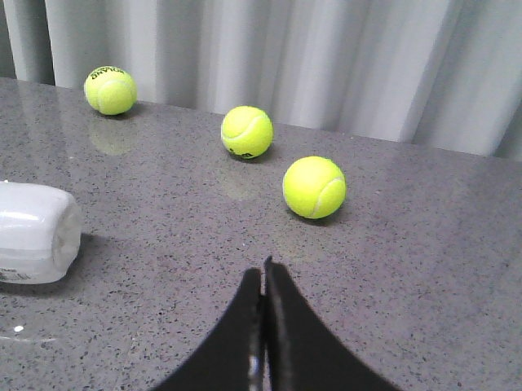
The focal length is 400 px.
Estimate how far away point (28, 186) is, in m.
0.31
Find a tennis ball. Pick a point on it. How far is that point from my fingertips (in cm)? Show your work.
Where the fingertips would meet: at (268, 296), depth ≈ 11.7 cm
Tennis ball: at (109, 87), depth ≈ 53.8 cm
Forward = object depth - fingertip depth = 53.8 - 11.7 = 42.1 cm
Right of the fingertips ≈ -20.1 cm
Down from the fingertips ≈ -16.3 cm
Straight-line distance = sqrt(forward^2 + right^2 + down^2) = sqrt(42.1^2 + (-20.1)^2 + (-16.3)^2) = 49.4 cm
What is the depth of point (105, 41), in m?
0.63
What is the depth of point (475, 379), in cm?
29.6
